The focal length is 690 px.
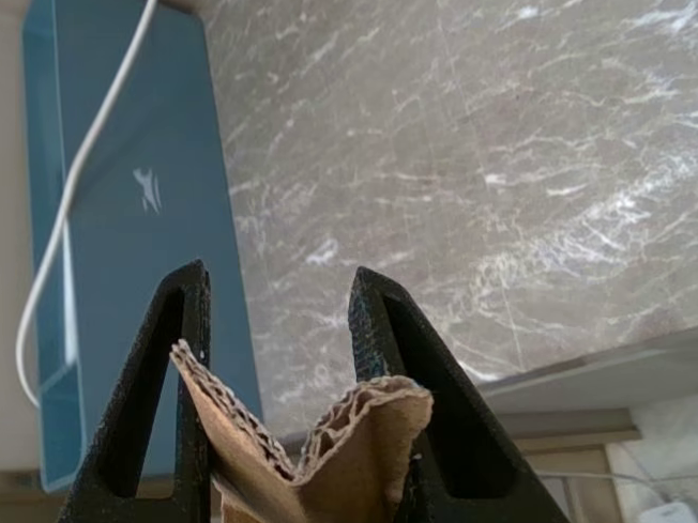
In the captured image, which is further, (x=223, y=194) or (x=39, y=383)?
(x=223, y=194)

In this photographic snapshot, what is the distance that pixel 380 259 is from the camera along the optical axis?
0.574m

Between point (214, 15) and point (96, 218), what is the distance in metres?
0.332

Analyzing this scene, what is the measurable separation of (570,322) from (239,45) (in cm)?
50.6

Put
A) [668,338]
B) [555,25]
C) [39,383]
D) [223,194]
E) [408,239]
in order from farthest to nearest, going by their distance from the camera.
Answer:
[223,194], [39,383], [408,239], [555,25], [668,338]

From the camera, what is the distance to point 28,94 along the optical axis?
0.790 meters

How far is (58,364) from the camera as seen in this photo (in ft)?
2.179

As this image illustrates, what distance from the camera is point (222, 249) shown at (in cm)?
72.1

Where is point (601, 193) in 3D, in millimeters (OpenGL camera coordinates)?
(144, 39, -442)

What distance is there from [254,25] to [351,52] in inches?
7.16

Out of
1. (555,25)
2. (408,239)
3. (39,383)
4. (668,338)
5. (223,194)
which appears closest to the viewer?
(668,338)

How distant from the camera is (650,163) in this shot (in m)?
0.423

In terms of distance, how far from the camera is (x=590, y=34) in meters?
0.460

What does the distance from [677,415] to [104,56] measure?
1.109 meters

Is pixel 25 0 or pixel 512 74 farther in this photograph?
pixel 25 0

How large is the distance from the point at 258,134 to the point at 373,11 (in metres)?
0.180

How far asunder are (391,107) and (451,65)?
63 mm

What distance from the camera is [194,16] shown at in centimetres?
84.7

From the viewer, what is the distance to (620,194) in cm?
43.4

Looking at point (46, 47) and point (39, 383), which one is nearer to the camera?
point (39, 383)

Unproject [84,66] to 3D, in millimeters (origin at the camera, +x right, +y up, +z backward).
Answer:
(-279, 206, -706)

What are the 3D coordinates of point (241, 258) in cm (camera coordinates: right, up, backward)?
(-11.6, 0.3, -73.1)

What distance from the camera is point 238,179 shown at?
29.59 inches
